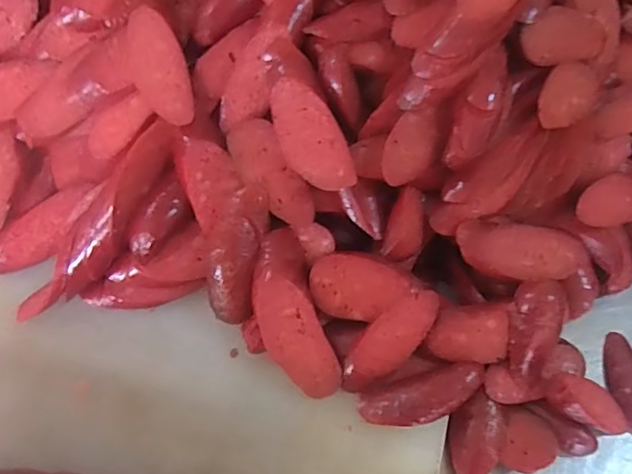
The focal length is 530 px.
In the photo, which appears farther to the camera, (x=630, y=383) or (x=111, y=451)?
(x=630, y=383)

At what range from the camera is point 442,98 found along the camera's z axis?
0.335 meters

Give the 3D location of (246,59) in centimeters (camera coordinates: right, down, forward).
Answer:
(-4.7, -11.9, 35.3)

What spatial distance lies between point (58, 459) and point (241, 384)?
0.119 metres

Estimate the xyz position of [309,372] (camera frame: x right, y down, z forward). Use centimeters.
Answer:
(-0.4, 8.8, 34.0)

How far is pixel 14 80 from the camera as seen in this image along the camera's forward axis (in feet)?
1.264

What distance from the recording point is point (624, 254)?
0.405 meters

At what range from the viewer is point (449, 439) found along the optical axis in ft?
1.151

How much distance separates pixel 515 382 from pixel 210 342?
8.16 inches

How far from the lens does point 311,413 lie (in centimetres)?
34.3

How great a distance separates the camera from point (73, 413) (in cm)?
34.2

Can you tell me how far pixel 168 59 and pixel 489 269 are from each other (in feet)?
0.836

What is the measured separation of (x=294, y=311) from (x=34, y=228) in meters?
0.203

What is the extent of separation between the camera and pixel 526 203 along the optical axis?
0.382 metres

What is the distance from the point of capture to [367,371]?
340 mm

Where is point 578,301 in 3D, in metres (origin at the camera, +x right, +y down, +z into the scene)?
(0.187, 0.046, 0.375)

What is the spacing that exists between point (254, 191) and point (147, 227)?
0.246ft

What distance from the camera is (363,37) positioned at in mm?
349

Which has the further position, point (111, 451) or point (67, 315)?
point (67, 315)

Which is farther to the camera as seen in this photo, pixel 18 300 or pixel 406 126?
pixel 18 300

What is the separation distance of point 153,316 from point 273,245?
101mm
